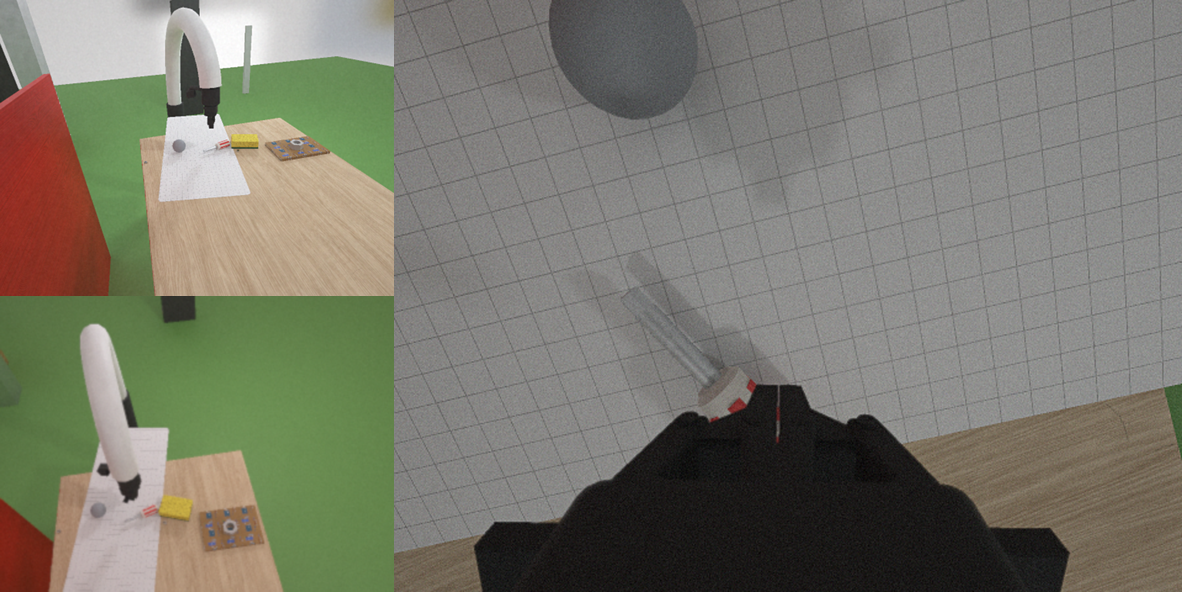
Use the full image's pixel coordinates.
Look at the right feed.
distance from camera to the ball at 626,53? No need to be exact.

~12 centimeters.

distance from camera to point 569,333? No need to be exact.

~19 centimeters.

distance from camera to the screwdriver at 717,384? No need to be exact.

~17 centimeters.

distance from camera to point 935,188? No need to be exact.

~18 centimeters.

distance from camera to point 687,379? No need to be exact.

~20 centimeters.

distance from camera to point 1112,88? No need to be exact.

~17 centimeters.

